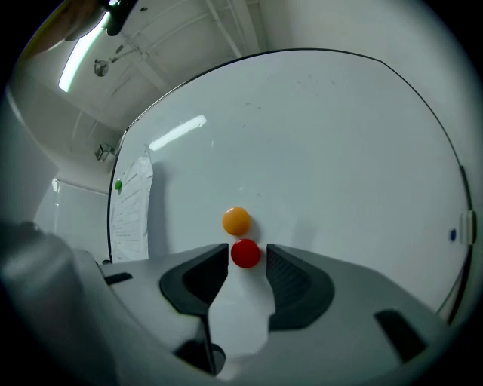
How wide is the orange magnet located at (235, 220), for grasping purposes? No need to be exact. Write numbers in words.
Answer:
three centimetres
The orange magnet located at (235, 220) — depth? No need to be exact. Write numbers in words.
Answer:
eleven centimetres
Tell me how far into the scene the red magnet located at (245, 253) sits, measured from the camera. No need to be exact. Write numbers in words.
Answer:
ten centimetres
